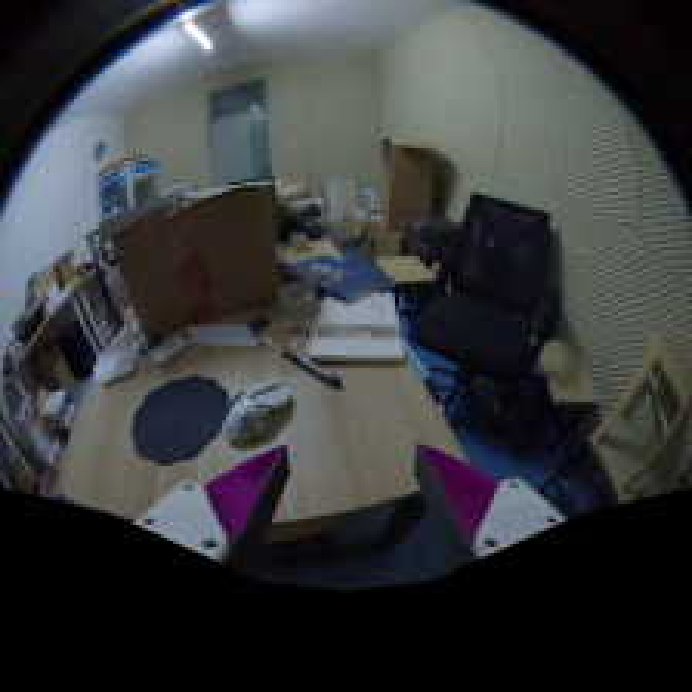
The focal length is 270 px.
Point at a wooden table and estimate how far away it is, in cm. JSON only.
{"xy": [341, 418], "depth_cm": 40.1}
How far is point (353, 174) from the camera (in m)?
3.355
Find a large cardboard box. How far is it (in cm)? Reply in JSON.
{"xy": [193, 254], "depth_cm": 53.4}
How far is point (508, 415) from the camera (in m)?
1.210
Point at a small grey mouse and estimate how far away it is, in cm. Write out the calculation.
Location: (264, 406)
Edge pixels: (240, 395), (271, 426)
Apparent size = √((271 − 240)² + (426 − 395)²) = 44 px
Real size ≈ 6.5 cm
Depth = focal length × real size / apparent size = 270 × 6.5 / 44 = 39.9 cm
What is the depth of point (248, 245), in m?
0.580
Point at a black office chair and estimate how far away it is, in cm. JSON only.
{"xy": [489, 295], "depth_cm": 121.3}
